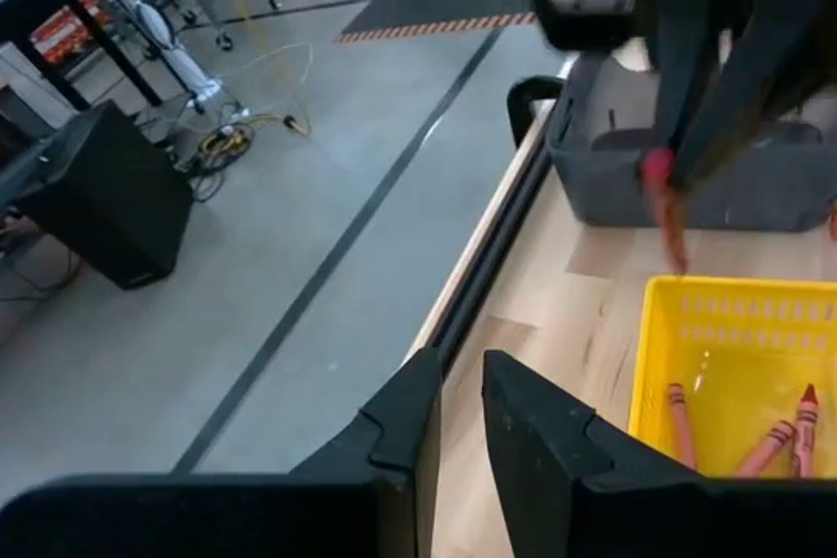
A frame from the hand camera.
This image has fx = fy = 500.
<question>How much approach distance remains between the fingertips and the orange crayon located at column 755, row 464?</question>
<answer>12.1 centimetres</answer>
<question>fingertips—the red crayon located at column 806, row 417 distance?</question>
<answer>26.4 centimetres</answer>
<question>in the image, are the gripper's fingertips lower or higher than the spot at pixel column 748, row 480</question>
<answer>Higher</answer>
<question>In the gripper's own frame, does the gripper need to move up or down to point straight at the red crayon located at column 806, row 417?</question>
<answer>Down</answer>
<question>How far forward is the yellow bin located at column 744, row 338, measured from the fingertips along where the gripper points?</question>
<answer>17.8 centimetres</answer>
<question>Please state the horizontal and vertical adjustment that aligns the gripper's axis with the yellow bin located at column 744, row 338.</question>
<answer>18.9 centimetres to the right, then 8.0 centimetres down</answer>
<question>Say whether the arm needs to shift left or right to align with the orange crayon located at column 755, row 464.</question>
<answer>Right</answer>
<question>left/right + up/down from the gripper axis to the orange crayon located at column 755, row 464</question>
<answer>17.1 centimetres to the right, then 12.6 centimetres down</answer>
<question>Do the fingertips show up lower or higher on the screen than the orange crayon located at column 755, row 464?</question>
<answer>Higher</answer>
